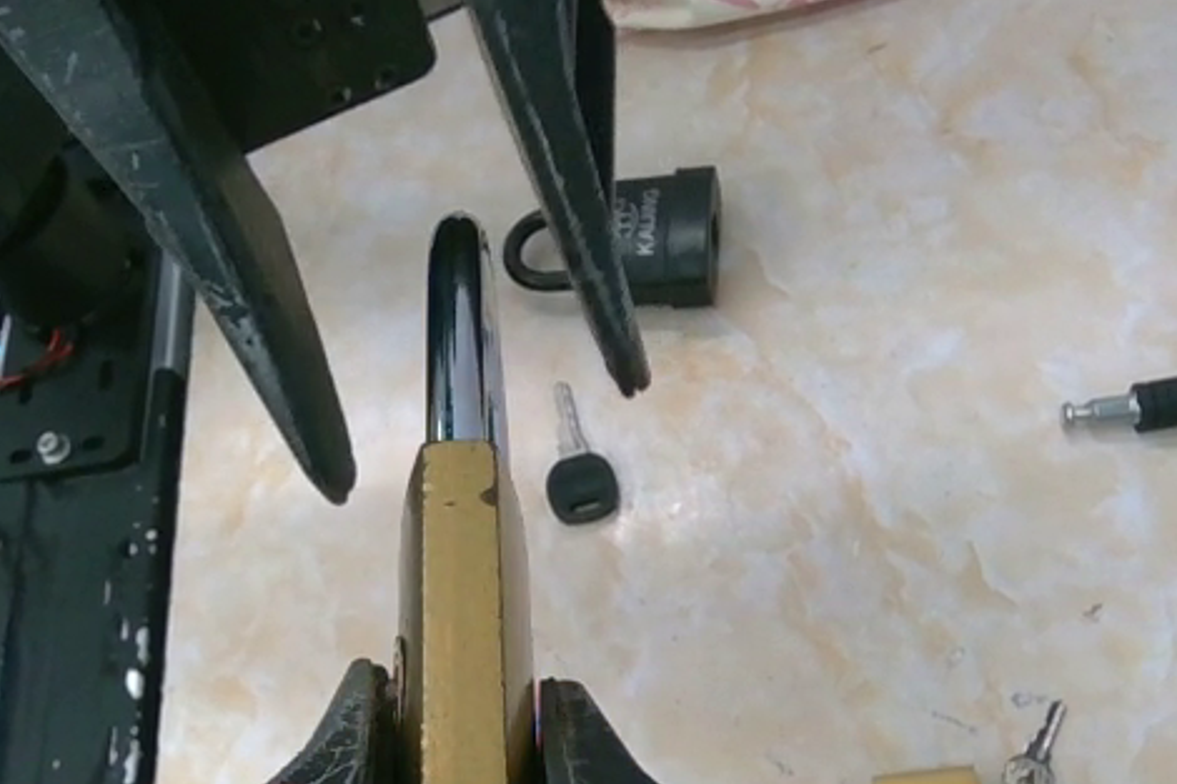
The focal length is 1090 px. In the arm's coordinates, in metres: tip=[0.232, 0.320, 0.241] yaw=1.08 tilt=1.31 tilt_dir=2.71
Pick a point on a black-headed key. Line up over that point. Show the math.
Black-headed key: at (584, 497)
Where the gripper would land: (492, 697)
Error right in the image ≈ -0.014 m (measured in the arm's xy plane; from this camera angle, the point appears right of the landing spot)
Error up in the image ≈ 0.145 m
Image right, in the arm's axes = (cos(yaw), sin(yaw)) = (cos(1.08), sin(1.08)) = (0.471, 0.882)
Image up, in the arm's axes = (-sin(yaw), cos(yaw)) = (-0.882, 0.471)
Move = error right × image right + error up × image up = -0.014 × (0.471, 0.882) + 0.145 × (-0.882, 0.471) = (-0.134, 0.056) m
New position = tip + move = (0.232, 0.320) + (-0.134, 0.056) = (0.098, 0.376) m
Length of the move = √((-0.134)² + 0.056²) = 0.145 m
Lined up already (within 0.02 m)? 0.145 ≥ 0.02, so no
